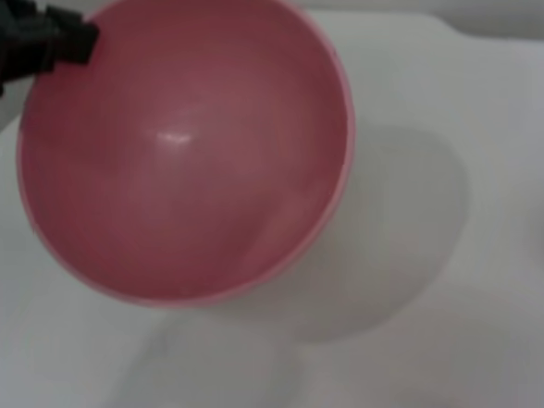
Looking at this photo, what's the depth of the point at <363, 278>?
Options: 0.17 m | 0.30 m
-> 0.30 m
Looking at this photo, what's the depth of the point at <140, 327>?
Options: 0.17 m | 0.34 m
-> 0.34 m
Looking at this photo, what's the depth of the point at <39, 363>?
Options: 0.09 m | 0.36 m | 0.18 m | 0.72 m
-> 0.36 m
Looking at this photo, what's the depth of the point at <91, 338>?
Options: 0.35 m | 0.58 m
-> 0.35 m
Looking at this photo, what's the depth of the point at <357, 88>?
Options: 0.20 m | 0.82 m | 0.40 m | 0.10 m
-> 0.40 m
